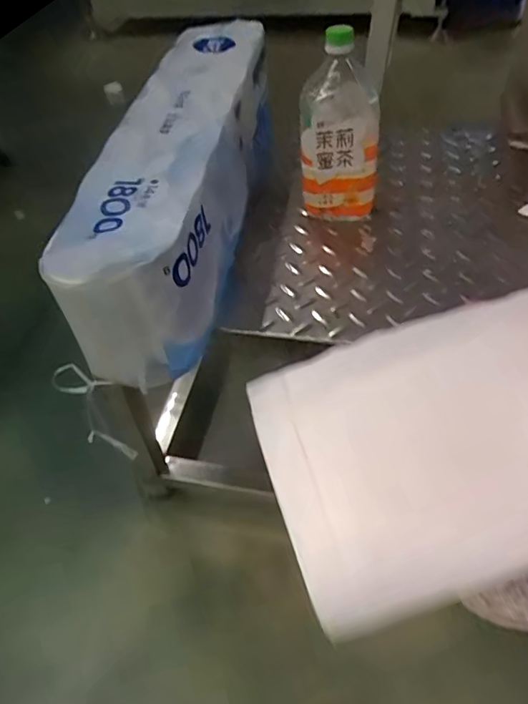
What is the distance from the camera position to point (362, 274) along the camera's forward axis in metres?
0.614

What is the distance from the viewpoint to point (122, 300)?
473 millimetres

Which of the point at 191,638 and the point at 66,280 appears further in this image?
the point at 191,638

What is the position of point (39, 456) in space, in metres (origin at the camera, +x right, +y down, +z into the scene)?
(-0.443, 0.206, 1.028)

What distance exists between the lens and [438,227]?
68.5 cm

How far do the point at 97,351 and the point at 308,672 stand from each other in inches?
22.15

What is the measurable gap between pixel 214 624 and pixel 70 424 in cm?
50.3

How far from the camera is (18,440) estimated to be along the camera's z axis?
1006mm

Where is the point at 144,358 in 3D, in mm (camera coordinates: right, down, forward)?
(-122, 6, 531)

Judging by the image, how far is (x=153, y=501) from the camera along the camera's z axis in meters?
0.940

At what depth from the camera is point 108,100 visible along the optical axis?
1.869m

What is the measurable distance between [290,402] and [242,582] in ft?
2.377

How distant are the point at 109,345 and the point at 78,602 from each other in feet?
1.514

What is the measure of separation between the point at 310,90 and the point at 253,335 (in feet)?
0.972

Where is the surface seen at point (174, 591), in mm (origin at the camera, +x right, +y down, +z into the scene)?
(-135, 359, 780)

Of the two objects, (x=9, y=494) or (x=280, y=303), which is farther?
(x=9, y=494)

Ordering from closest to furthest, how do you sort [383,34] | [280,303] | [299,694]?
[280,303] < [299,694] < [383,34]

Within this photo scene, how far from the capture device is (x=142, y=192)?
0.511m

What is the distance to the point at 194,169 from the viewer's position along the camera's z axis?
1.811 ft

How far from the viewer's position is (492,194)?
718mm

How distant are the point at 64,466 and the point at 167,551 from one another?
36.4cm

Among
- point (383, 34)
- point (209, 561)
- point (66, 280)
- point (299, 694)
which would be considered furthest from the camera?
point (383, 34)

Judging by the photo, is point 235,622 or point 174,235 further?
point 235,622
